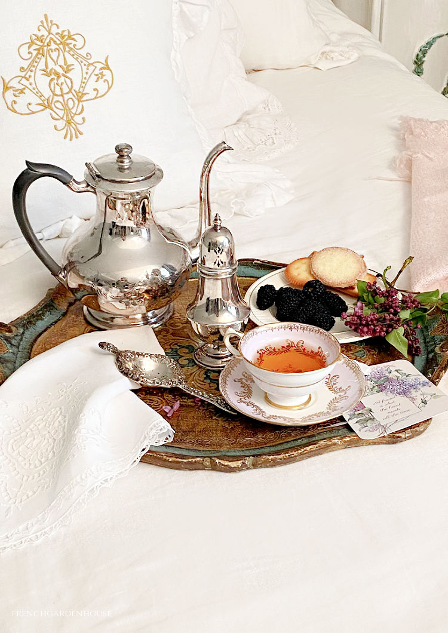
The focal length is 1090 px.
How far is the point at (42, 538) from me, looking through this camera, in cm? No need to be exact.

98 cm.

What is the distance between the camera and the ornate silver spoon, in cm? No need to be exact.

112 cm.

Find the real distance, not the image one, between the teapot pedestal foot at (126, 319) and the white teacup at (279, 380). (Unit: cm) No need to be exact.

25 cm.

